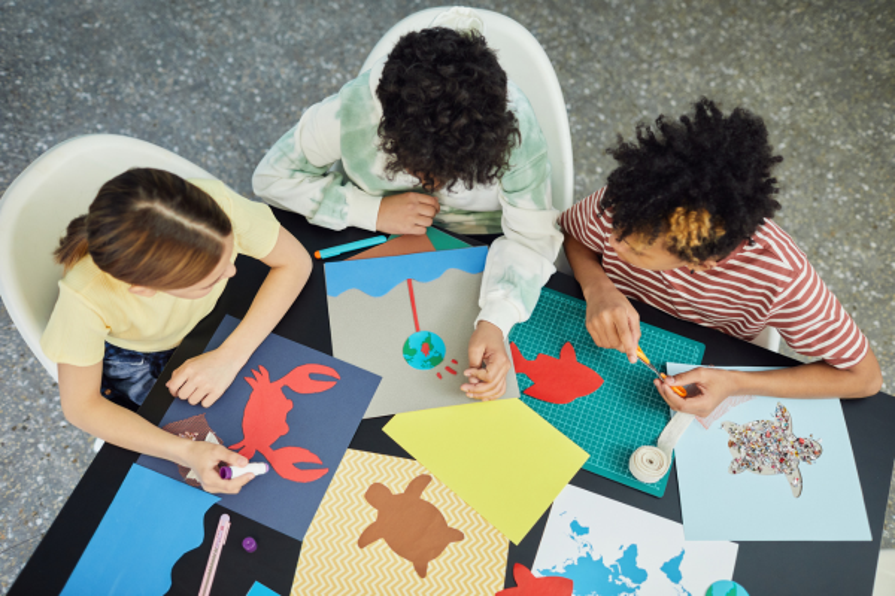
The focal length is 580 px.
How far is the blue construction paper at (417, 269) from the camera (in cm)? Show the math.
Edge pixels: (326, 282), (484, 265)
Physical span parallel to the image plane ≈ 26.3 cm
Span in the image = √((484 - 326)² + (282 - 265)²) = 159 px
Distance from the camera = focal length · physical span / span in the image = 580 · 26.3 / 159 = 95.9 cm
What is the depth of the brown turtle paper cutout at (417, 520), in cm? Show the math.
Edge pixels: (359, 537), (463, 537)
Physical span parallel to the image plane ≈ 14.3 cm
Span in the image = 463 - 359 = 104 px
Distance from the camera = focal length · physical span / span in the image = 580 · 14.3 / 104 = 79.8 cm
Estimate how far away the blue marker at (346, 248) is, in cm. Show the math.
Edge pixels: (314, 256), (388, 237)
Physical span parallel to the image plane ≈ 13.0 cm
Span in the image = √((388 - 314)² + (256 - 237)²) = 76 px
Distance from the camera = focal length · physical span / span in the image = 580 · 13.0 / 76 = 99.2 cm
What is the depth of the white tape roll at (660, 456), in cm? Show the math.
Edge pixels: (677, 411), (641, 481)
Physical span parallel to the image plane ≈ 11.3 cm
Span in the image = √((677 - 641)² + (481 - 411)²) = 79 px
Distance from the camera = focal length · physical span / span in the image = 580 · 11.3 / 79 = 83.0 cm
